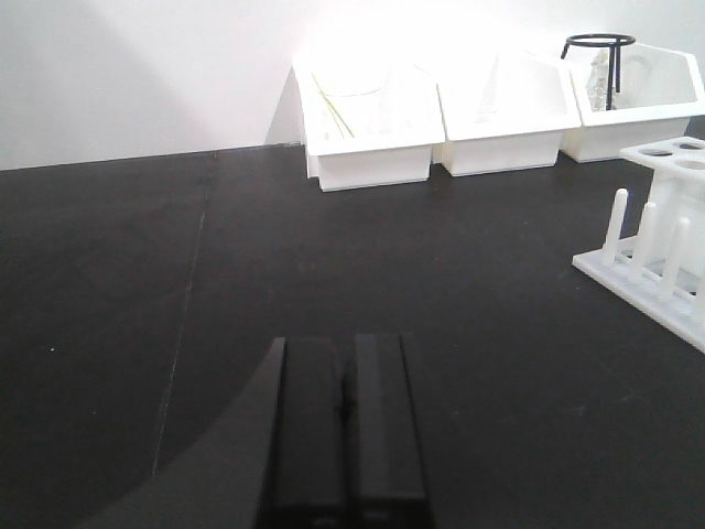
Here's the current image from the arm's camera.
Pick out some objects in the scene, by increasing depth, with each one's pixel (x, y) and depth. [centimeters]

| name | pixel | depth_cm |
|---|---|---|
| white peg rack | [659, 270] | 42.8 |
| black ring stand | [615, 42] | 66.0 |
| white plastic bin | [661, 89] | 69.1 |
| white plastic bin | [366, 121] | 69.7 |
| white plastic bin | [505, 110] | 76.7 |

